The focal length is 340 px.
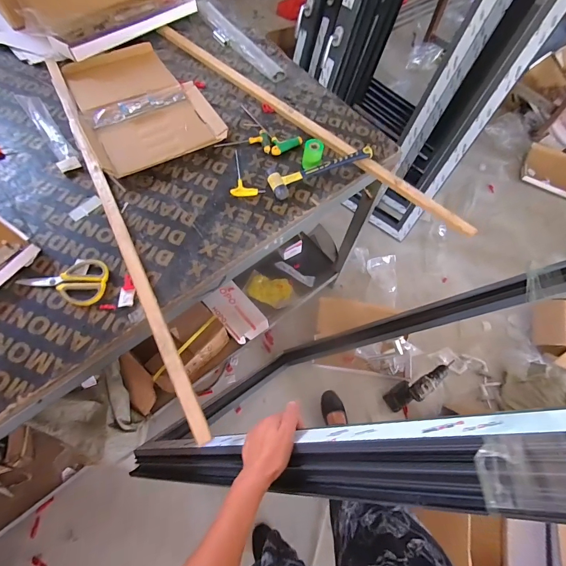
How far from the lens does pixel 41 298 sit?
0.622m

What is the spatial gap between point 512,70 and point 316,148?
0.941 metres

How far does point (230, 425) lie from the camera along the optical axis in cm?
128.5

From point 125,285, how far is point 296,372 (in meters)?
0.926

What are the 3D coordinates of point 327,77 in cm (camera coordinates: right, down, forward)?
(20.1, -93.9, 154.9)

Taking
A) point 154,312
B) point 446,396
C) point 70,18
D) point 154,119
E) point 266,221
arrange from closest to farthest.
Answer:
point 154,312
point 266,221
point 154,119
point 70,18
point 446,396

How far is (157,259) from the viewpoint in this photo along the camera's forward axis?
674 mm

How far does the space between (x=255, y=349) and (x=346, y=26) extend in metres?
1.386

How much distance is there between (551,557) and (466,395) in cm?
58.2

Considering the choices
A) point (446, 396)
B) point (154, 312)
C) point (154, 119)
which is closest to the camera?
point (154, 312)

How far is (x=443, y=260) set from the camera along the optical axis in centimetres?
178.5

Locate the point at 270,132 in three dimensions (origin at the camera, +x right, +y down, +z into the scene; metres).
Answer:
(-0.033, -0.381, 0.854)

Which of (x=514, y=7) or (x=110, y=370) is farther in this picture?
(x=514, y=7)

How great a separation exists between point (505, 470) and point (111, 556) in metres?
1.434

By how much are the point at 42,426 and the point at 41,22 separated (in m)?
1.168

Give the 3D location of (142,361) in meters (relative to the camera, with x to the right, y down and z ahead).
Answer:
(-0.484, 0.271, 1.144)

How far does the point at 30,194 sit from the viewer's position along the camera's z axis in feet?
2.392

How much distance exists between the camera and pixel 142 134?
81.6 centimetres

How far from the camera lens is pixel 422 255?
5.811 feet

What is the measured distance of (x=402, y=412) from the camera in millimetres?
1379

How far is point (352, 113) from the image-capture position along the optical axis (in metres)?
0.914

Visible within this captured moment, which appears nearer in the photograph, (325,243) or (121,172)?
(121,172)

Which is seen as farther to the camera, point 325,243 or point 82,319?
point 325,243
